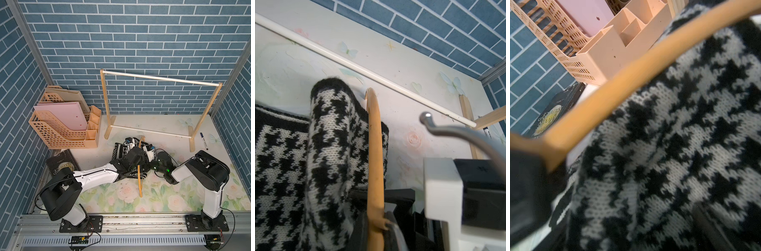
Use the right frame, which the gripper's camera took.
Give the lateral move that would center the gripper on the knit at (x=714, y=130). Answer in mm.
50 millimeters to the right.
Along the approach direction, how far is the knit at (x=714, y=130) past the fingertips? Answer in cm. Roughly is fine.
2 centimeters.
